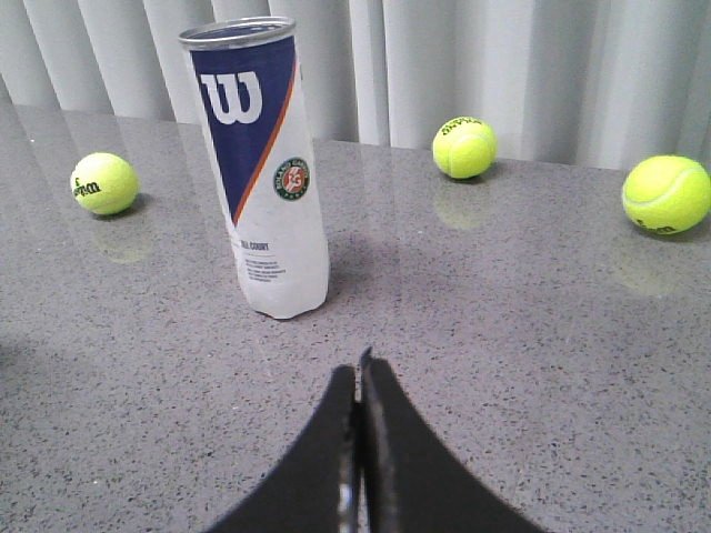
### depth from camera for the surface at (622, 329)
Approximately 38.3 cm

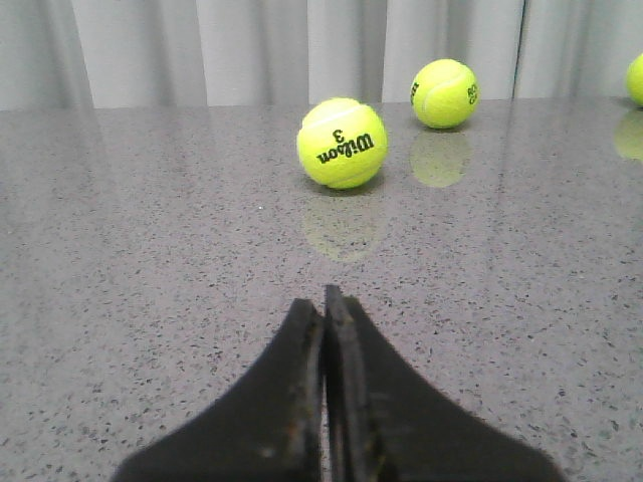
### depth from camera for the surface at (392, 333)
Approximately 23.3 cm

